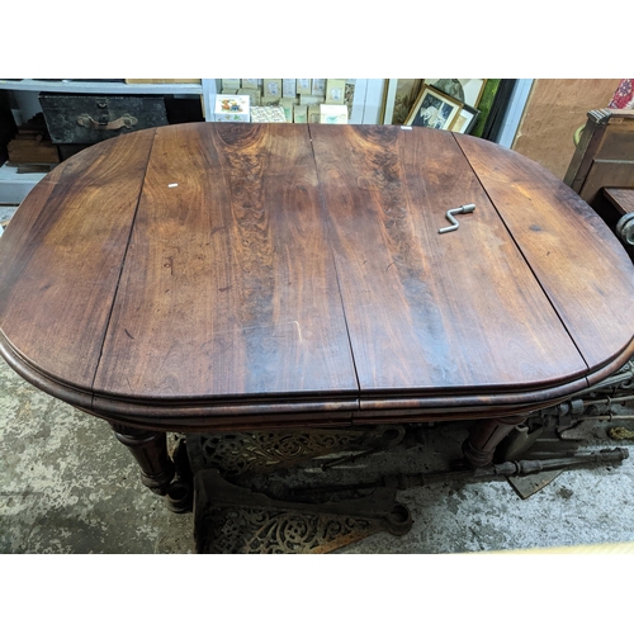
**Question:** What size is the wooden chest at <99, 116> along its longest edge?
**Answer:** about 53 cm

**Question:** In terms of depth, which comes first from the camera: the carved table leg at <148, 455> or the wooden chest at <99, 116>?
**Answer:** the carved table leg

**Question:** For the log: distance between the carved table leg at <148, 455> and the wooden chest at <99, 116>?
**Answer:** about 171 cm

